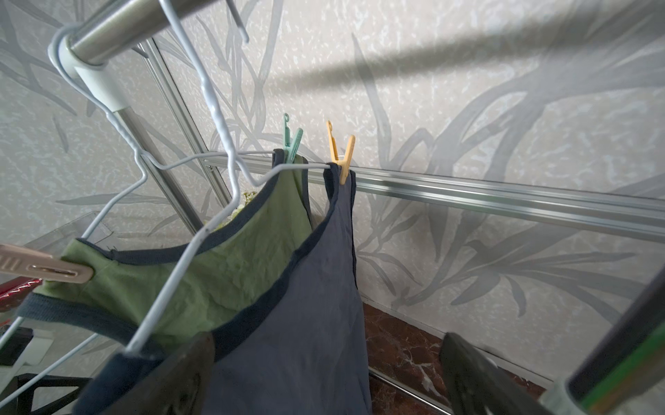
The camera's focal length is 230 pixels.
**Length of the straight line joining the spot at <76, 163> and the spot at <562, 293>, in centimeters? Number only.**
98.7

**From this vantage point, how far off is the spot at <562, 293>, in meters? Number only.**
0.368

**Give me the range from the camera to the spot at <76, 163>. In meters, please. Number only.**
0.536

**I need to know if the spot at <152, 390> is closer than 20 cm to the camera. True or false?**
true

